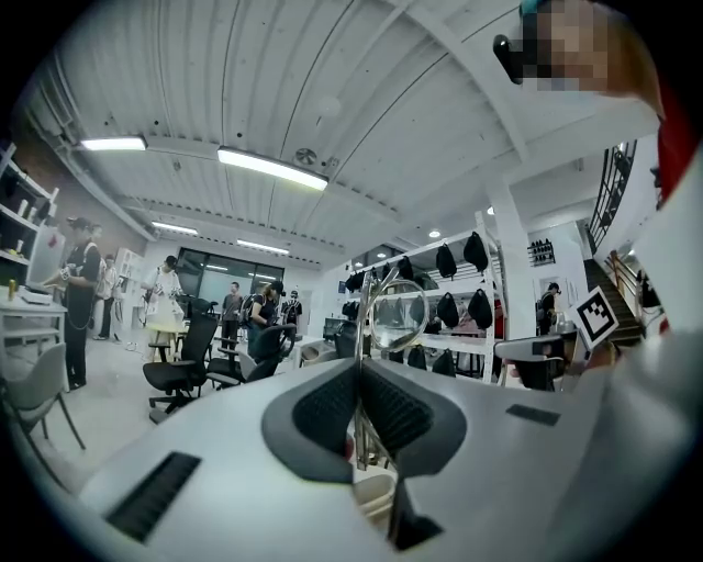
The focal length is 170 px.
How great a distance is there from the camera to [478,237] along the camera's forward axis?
39.94 inches

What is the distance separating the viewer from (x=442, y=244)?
1.303 m

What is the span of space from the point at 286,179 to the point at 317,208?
0.743 m

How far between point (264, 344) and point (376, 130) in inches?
76.32

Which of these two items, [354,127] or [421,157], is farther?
[421,157]

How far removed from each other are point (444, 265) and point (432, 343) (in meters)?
0.640

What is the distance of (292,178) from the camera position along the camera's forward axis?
60.01 inches

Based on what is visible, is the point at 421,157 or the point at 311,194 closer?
the point at 421,157

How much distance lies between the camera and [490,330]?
87.4 centimetres

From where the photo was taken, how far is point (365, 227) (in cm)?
317.6

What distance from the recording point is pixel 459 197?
1779mm

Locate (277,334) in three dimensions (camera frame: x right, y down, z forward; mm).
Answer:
(-356, 258, 696)

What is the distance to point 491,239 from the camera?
46.68 inches

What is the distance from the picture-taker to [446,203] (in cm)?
191.8

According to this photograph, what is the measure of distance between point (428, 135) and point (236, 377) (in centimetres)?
313.7

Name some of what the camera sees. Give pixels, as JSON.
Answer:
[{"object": "glasses", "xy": [395, 316]}]

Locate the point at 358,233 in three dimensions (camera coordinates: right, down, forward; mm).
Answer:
(73, -950, 3436)

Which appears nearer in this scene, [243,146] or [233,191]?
[243,146]
